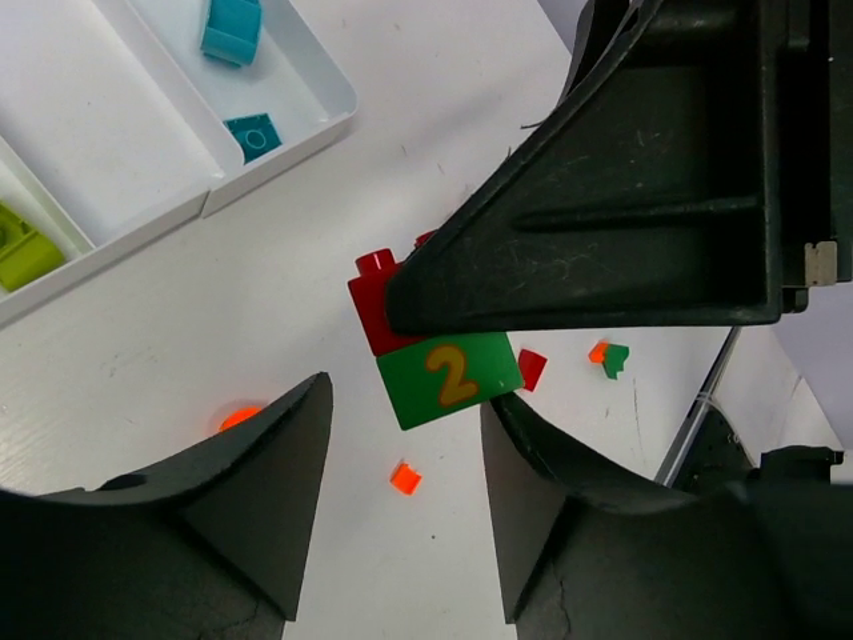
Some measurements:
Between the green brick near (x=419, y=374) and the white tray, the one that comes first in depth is the green brick.
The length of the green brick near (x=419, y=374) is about 31 mm.
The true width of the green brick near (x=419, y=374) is 18 mm.
